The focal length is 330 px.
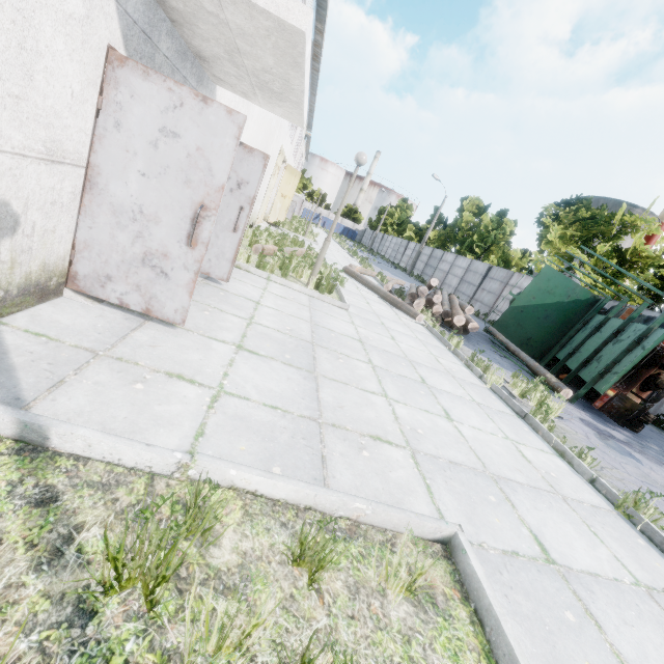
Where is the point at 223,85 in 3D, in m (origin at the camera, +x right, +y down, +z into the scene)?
(-1.64, -3.73, 5.03)

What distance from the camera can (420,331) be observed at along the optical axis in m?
9.57

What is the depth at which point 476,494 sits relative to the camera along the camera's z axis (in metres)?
3.18

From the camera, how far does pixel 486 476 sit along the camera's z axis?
3.55m

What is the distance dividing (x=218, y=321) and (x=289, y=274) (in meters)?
5.11

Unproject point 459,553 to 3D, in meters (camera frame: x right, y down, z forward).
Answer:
(0.87, 1.52, 2.28)

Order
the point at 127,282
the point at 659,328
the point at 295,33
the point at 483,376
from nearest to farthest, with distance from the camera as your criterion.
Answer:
the point at 295,33, the point at 127,282, the point at 483,376, the point at 659,328

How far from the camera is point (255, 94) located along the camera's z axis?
4.75m

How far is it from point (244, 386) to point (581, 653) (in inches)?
120

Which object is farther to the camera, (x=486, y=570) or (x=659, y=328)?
(x=659, y=328)

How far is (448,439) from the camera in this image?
13.1ft

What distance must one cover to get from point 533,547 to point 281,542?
7.43 feet

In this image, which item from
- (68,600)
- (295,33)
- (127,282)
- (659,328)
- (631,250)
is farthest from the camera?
(631,250)

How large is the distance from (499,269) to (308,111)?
17.8 m

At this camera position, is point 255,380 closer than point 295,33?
No

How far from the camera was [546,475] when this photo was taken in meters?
4.19

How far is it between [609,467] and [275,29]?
7.41 metres

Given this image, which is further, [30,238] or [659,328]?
[659,328]

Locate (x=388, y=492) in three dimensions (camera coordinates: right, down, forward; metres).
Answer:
(0.46, 1.30, 2.69)

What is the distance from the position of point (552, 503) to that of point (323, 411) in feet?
8.88

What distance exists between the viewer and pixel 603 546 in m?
3.25

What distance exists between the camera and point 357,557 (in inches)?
79.8

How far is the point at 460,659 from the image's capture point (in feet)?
5.68
